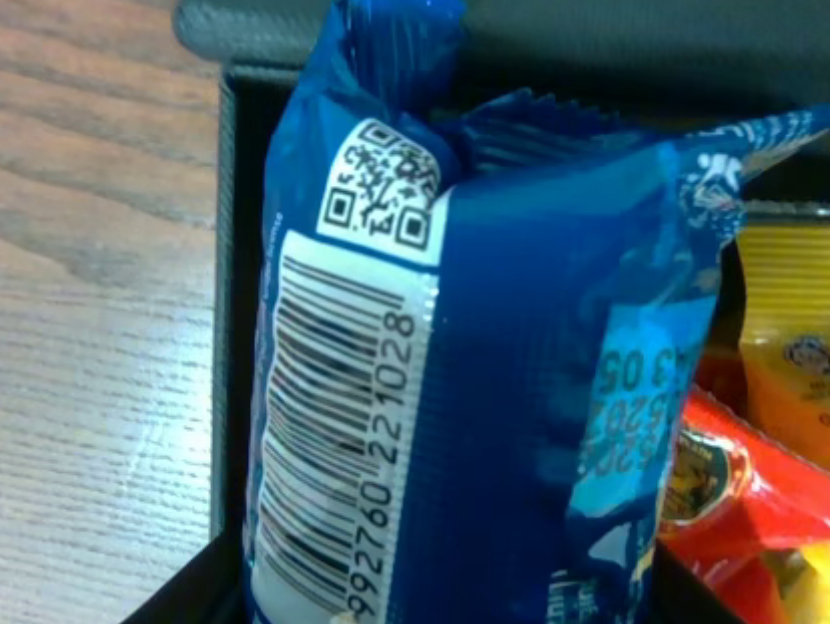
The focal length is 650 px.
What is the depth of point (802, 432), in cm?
11.6
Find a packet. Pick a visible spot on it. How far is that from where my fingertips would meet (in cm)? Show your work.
Where the fingertips would meet: pixel (425, 534), depth ≈ 9.5 cm
Packet: pixel (496, 239), depth ≈ 5.5 cm
Forward = object depth − fingertip depth = 5.5 − 9.5 = -4.0 cm
Right of the fingertips ≈ 0.6 cm
Down from the fingertips ≈ -3.9 cm
Straight-line distance = √(forward² + right² + down²) = √((-4.0)² + 0.6² + (-3.9)²) = 5.6 cm
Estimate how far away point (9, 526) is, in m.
0.188
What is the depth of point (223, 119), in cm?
15.0
